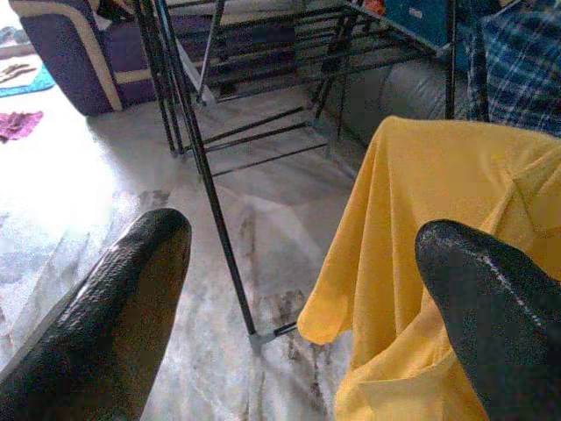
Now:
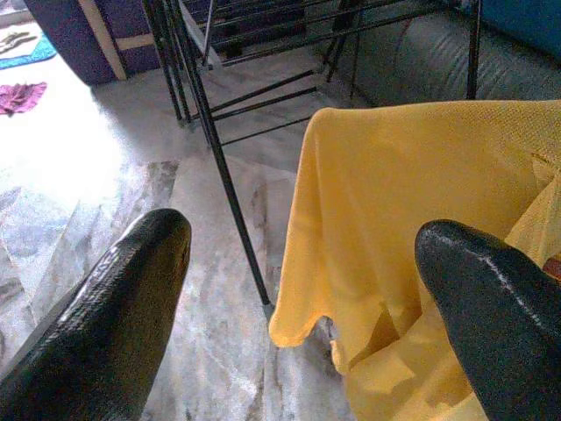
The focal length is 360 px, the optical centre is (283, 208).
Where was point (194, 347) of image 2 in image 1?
[177, 379]
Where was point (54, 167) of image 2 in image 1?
[45, 194]
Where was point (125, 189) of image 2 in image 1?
[116, 217]
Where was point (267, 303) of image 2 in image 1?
[253, 333]
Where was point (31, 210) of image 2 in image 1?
[17, 235]
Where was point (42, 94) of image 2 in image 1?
[38, 122]
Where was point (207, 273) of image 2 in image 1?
[194, 302]
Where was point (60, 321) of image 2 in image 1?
on the gripper
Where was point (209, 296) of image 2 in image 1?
[196, 326]
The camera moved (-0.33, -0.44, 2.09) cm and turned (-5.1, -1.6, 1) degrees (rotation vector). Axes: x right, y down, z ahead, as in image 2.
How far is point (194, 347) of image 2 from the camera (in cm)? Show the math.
In image 1: (177, 379)
Lens distortion: small
With the camera's turn undone = (177, 379) rotated by (5.1, 1.6, -1) degrees = (194, 342)
Parallax in y = 342 - 347 = -5 px, too small to triangulate
Depth by eye ≈ 76.8 cm
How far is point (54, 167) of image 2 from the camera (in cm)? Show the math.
In image 1: (45, 194)
Lens distortion: small
With the camera's turn undone = (45, 194) rotated by (5.1, 1.6, -1) degrees = (57, 166)
Parallax in x = 57 - 54 = 3 px, too small to triangulate
Depth by eye ≈ 114.8 cm
